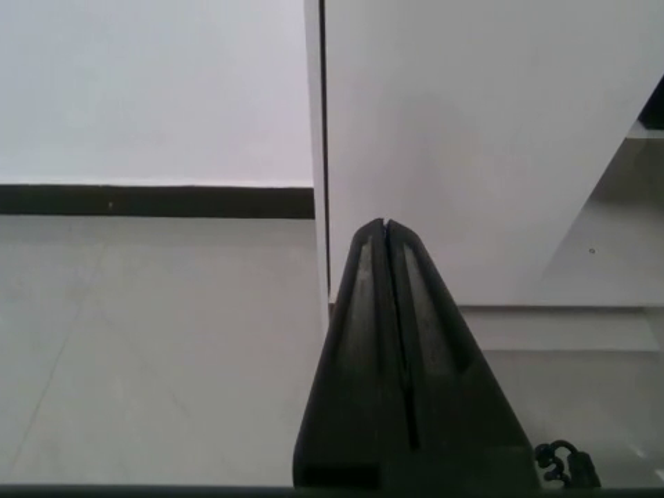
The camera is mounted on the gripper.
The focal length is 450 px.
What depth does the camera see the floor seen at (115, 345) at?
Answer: ~58.9 centimeters
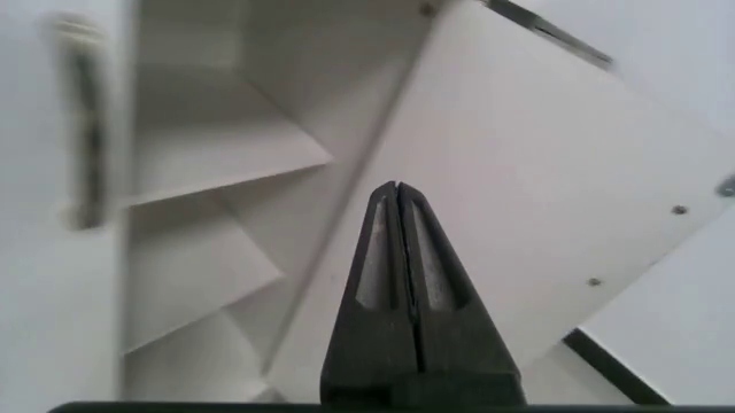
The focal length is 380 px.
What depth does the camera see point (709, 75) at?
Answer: ~77.7 centimeters
